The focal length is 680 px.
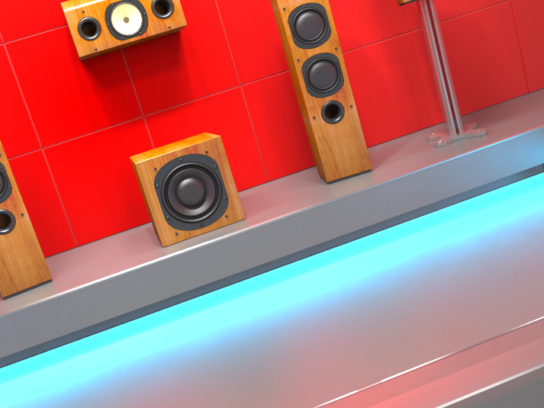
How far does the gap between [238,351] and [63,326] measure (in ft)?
2.42

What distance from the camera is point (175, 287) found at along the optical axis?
2.56m

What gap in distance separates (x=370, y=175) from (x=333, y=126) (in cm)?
26

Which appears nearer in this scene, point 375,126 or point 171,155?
point 171,155

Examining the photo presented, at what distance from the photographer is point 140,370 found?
2225 mm

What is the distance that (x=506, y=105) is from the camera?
11.7 feet

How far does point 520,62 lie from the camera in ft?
12.1

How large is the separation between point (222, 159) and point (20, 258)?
90 cm

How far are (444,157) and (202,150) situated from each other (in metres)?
1.00

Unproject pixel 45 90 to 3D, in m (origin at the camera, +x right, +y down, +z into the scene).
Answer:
(-1.05, -0.53, 3.08)

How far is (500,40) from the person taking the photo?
364cm

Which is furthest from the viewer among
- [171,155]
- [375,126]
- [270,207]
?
[375,126]

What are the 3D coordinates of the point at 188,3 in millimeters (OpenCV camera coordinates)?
(-398, -949, 3193)

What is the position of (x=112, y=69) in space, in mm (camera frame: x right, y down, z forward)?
(-750, -635, 3145)

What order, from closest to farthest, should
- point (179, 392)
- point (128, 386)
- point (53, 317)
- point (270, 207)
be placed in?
point (179, 392), point (128, 386), point (53, 317), point (270, 207)

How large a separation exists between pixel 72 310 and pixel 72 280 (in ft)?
0.59

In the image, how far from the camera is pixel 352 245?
2.89 meters

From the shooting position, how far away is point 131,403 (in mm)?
2001

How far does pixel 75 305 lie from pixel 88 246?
724 mm

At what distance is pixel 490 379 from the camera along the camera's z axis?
340 millimetres

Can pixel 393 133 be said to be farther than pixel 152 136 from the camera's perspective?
Yes

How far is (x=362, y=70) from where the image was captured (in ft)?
11.4

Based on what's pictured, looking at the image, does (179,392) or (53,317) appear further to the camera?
(53,317)
